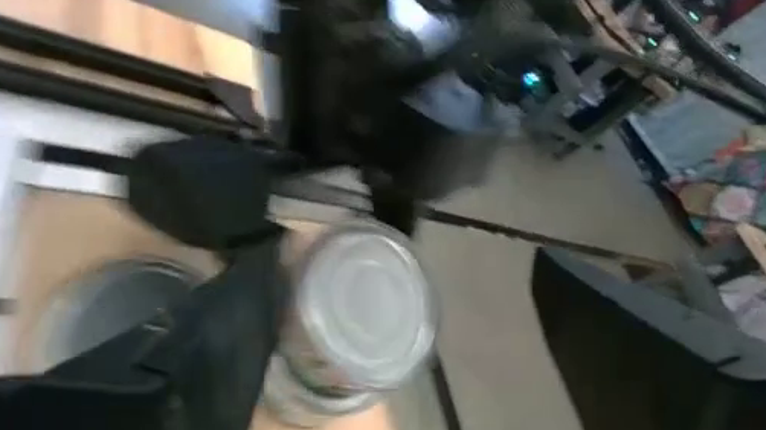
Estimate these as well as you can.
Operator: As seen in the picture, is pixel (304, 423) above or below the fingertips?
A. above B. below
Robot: B
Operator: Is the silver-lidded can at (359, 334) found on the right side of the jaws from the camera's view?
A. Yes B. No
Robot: B
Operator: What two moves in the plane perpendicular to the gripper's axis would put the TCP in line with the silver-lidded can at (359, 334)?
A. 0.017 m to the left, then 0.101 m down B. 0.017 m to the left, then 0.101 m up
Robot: A
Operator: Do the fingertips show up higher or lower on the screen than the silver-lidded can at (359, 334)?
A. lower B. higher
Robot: B
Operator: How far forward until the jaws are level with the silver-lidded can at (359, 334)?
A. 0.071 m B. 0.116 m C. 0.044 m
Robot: B
